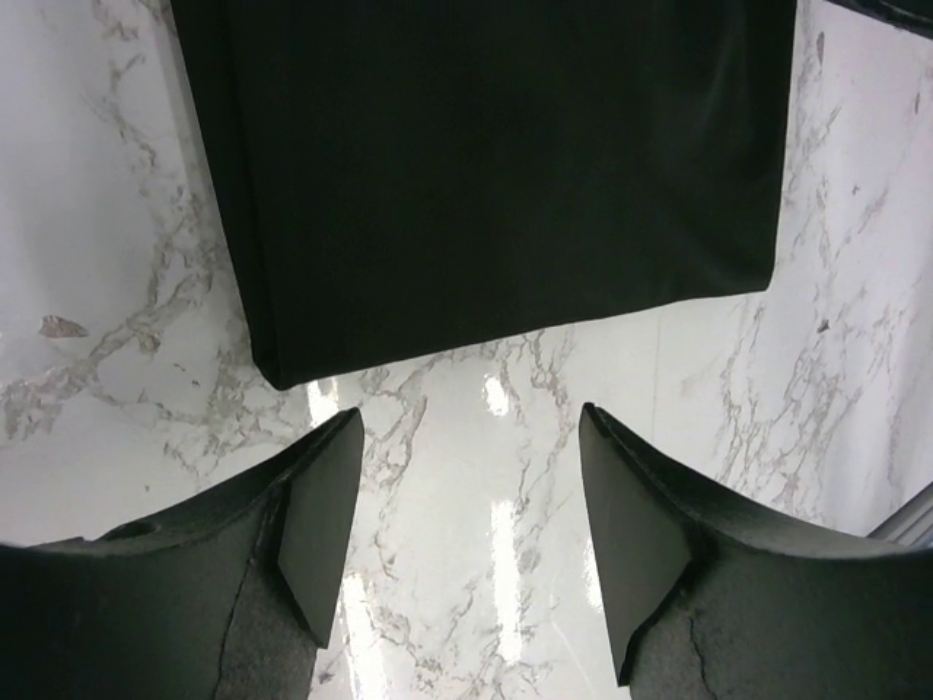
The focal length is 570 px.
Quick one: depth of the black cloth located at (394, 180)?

About 158mm from the camera.

